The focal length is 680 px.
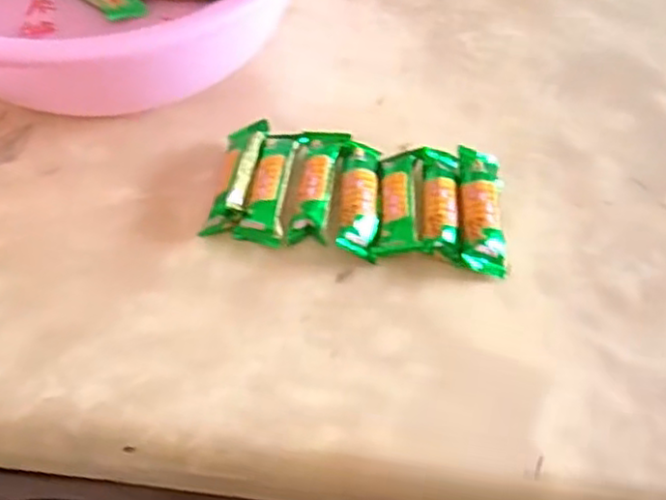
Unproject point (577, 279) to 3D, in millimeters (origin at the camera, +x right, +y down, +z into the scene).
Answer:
(155, 18, 432)

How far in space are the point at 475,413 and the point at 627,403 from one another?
87mm

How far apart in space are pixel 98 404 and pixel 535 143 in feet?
1.114

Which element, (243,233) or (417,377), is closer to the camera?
(417,377)

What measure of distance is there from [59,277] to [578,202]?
341mm

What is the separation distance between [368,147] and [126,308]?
0.643ft

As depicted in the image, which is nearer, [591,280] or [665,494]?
[665,494]

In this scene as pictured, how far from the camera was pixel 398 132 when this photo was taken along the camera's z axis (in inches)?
19.63

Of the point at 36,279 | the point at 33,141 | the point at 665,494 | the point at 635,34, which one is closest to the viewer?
the point at 665,494

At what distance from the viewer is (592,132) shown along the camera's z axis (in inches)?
19.79

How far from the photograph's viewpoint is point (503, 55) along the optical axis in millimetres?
551

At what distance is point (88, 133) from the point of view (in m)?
0.485

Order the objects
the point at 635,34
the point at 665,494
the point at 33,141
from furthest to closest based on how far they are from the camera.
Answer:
the point at 635,34 > the point at 33,141 > the point at 665,494

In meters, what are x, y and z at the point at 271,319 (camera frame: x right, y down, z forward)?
(-0.037, 0.042, 0.409)

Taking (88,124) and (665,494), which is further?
(88,124)

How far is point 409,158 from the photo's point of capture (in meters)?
0.466

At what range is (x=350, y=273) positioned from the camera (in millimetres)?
429

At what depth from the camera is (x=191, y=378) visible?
385mm

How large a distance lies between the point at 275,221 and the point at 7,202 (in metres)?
0.180

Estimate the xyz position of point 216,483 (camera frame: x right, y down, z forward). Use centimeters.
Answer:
(-6.5, 12.9, 37.7)

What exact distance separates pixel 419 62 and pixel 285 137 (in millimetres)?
141

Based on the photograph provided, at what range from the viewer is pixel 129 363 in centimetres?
39.1

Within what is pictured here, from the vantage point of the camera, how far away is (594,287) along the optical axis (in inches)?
16.90
